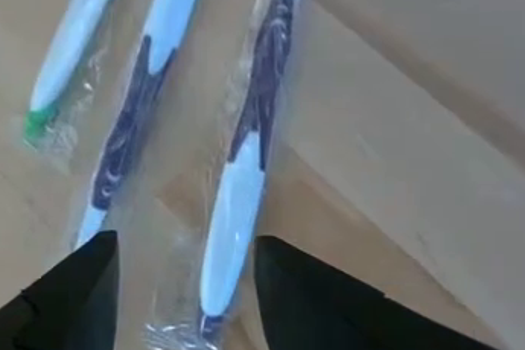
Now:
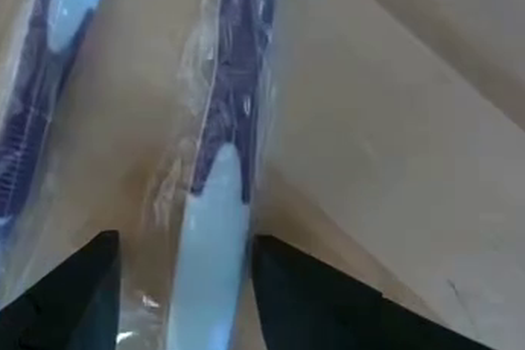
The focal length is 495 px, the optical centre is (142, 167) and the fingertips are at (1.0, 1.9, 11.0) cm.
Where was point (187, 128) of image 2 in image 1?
[228, 121]
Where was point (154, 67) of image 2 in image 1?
[211, 84]
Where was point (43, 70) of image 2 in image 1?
[145, 86]
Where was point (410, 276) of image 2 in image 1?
[391, 229]
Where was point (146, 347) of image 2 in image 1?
[190, 264]
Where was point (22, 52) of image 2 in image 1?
[132, 74]
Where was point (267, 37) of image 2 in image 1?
[283, 65]
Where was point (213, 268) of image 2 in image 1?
[239, 210]
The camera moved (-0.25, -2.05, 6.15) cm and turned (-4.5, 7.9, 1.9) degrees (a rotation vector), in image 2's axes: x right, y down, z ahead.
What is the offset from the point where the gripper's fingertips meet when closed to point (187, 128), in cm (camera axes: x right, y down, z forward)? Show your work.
Match in image 1: (228, 121)
Lens distortion: small
Without the rotation = (228, 121) rotated by (4.5, -7.9, -1.9) degrees = (157, 81)
Shift in y = 81 - 128 = -47 px
Pixels from centre = 81 - 167 = -86 px
Depth = (focal length · move down - pixels from centre · move ahead) / shift = (495 · (-2.05) - (-86) · 6.15) / (-47) = (-1014.75 - (-528.9)) / (-47) = -485.85 / (-47) = 10.3 cm
Right of the camera = (x - centre x) · depth / focal length = (187 - 142) · 10.3 / 495 = 0.9 cm
Down from the camera = (y - centre y) · depth / focal length = (128 - 167) · 10.3 / 495 = -0.8 cm
From the fingertips = (right, down, depth) - fingertips = (0.9, -0.8, 10.3) - (1.0, 1.9, 11.0) = (-0.1, -2.7, -0.7) cm
Between the fingers? no
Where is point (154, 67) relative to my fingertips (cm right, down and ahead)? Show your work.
Match in image 1: (211, 84)
Lens distortion: small
Without the rotation = (211, 84) rotated by (4.5, -7.9, -1.9) degrees = (139, 43)
Shift in y = 43 - 67 = -24 px
Pixels from centre = 43 - 167 = -124 px
Depth = (focal length · move down - pixels from centre · move ahead) / shift = (495 · (-2.05) - (-124) · 6.15) / (-24) = (-1014.75 - (-762.6)) / (-24) = -252.15 / (-24) = 10.5 cm
Right of the camera = (x - centre x) · depth / focal length = (154 - 142) · 10.5 / 495 = 0.3 cm
Down from the camera = (y - centre y) · depth / focal length = (67 - 167) · 10.5 / 495 = -2.1 cm
From the fingertips = (right, down, depth) - fingertips = (0.3, -2.1, 10.5) - (1.0, 1.9, 11.0) = (-0.7, -4.0, -0.5) cm
Between the fingers? no
